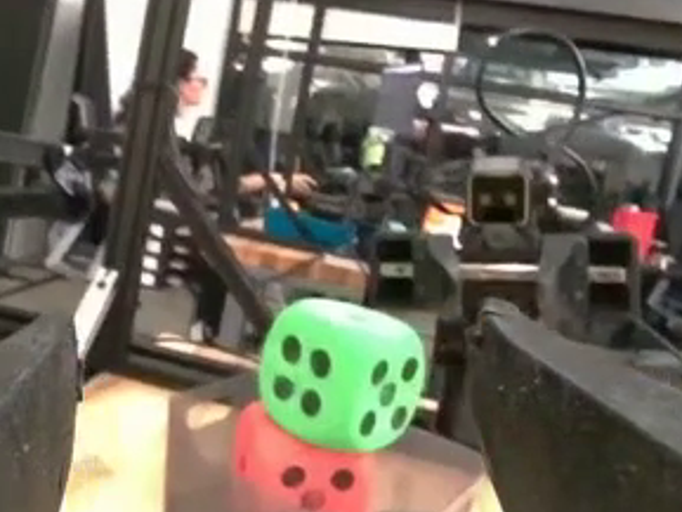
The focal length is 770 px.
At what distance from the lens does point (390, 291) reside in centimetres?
61.1

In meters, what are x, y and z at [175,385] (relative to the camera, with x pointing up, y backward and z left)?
(-0.130, -0.764, 0.167)

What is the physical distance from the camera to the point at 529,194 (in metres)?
0.604

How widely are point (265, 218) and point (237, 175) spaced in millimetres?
139

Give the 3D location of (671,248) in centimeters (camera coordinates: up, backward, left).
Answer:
(4.2, -403.7, -157.9)

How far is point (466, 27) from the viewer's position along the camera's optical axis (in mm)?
4326

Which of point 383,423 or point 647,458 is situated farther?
point 383,423

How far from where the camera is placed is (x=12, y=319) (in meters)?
0.818

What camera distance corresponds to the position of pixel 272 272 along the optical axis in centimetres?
178.2

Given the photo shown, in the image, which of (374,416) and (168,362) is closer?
(374,416)

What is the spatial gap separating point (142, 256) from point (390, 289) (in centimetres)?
28.6

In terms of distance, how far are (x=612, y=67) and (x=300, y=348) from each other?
13.737ft

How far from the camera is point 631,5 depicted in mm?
4228

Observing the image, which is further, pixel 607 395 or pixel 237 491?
pixel 237 491

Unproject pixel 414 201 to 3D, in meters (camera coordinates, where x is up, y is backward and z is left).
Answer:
(0.138, -1.974, -0.174)

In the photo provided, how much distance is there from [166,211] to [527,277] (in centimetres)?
38.5

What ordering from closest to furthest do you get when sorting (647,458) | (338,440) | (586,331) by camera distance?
(647,458) < (338,440) < (586,331)

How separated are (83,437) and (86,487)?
0.271 ft

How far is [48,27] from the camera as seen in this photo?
374.2cm

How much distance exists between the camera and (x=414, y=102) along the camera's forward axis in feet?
10.058

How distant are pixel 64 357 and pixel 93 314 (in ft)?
2.190

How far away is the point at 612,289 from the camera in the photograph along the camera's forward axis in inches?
23.06

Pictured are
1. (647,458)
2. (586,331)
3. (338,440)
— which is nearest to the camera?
(647,458)
